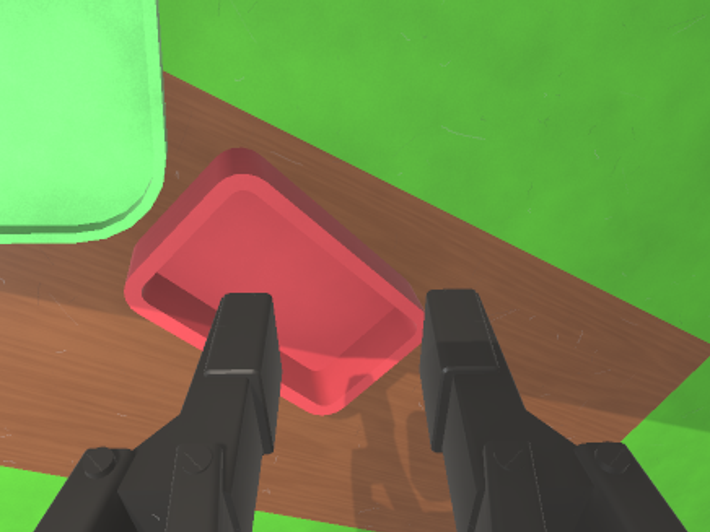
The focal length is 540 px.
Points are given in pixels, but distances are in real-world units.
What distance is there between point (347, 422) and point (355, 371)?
6.2cm

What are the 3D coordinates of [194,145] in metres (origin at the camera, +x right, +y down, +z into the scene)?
(-0.063, -0.047, 0.210)

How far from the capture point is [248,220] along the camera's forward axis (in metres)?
0.229

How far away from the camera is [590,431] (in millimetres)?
371

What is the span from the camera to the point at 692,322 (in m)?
0.335

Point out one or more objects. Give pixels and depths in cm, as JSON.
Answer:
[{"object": "tray", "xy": [279, 261], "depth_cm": 24.3}]

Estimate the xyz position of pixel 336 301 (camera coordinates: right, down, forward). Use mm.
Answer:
(-9, 17, 262)

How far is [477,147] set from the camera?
239mm

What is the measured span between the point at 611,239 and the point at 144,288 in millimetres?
229

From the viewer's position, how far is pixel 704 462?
42.5 centimetres

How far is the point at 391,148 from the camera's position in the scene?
23.0cm

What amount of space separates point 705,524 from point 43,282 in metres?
0.547

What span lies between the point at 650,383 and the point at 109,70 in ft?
1.163

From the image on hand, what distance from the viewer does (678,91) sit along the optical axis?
0.247 m

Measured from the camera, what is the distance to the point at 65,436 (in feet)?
0.895
